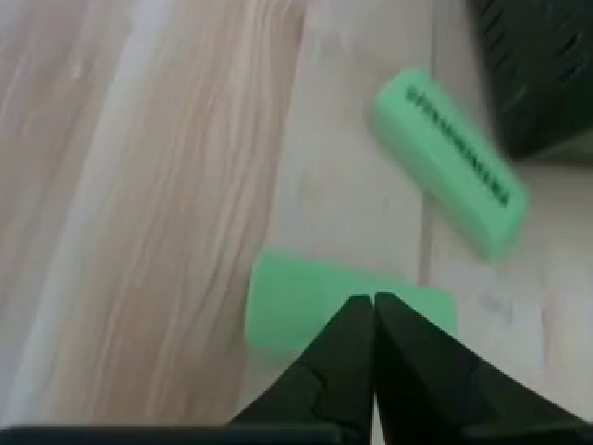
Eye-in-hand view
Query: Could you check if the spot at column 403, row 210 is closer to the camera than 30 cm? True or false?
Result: true
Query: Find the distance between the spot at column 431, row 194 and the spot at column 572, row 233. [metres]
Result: ~0.058 m
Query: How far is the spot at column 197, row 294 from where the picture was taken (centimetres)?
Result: ~12.0 cm
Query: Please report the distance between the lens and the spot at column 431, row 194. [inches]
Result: ~5.9 in
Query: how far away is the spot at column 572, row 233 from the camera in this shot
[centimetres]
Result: ~16.9 cm
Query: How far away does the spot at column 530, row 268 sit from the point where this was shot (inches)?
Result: ~6.2 in
